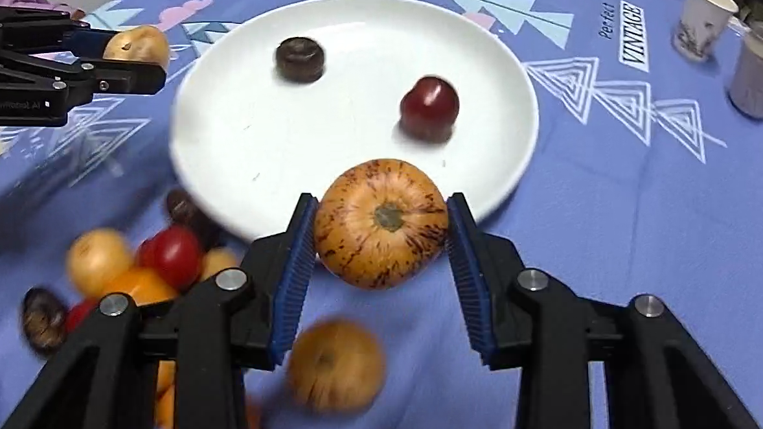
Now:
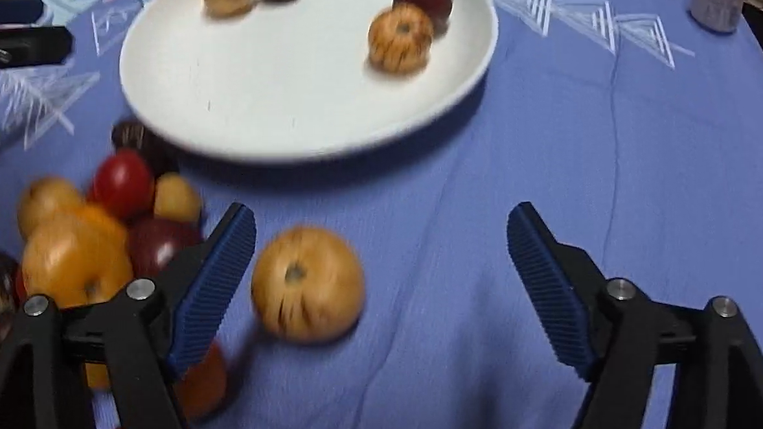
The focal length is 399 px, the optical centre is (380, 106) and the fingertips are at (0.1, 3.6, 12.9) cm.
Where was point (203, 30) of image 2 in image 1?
[251, 90]
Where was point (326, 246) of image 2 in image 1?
[355, 340]
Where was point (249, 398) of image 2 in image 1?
out of view
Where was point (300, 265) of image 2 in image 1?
[331, 356]
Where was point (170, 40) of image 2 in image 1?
[219, 98]
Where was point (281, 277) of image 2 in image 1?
[314, 363]
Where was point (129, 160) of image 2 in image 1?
[181, 235]
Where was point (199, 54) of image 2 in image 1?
[247, 117]
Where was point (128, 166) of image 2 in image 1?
[181, 242]
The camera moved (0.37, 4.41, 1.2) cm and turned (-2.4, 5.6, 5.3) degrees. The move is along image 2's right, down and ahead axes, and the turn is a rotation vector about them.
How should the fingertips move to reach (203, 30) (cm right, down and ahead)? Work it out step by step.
Match in image 1: (251, 90)
Lens distortion: too large to triangulate
Depth by eye: about 28.6 cm
Right of the camera: about -13.9 cm
Down from the camera: about -6.0 cm
From the fingertips = (right, down, depth) - fingertips = (-13.9, -6.0, 28.6) - (0.1, 3.6, 12.9) = (-14.0, -9.6, 15.7) cm
Is that point where the fingertips would close? no
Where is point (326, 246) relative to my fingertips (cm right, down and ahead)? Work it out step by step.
Match in image 1: (355, 340)
Lens distortion: too large to triangulate
Depth by eye: about 14.3 cm
Right of the camera: about -2.0 cm
Down from the camera: about 5.3 cm
From the fingertips = (right, down, depth) - fingertips = (-2.0, 5.3, 14.3) - (0.1, 3.6, 12.9) = (-2.1, 1.7, 1.4) cm
Is that point where the fingertips would close? no
